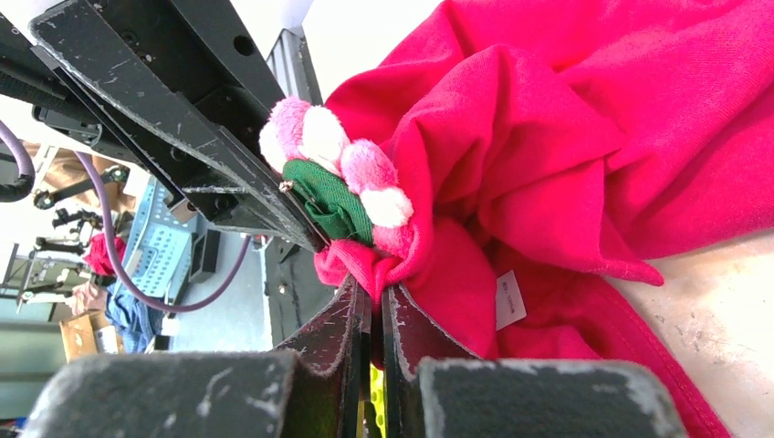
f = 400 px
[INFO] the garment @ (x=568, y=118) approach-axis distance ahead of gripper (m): 0.040
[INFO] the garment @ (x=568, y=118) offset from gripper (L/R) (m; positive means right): +0.070
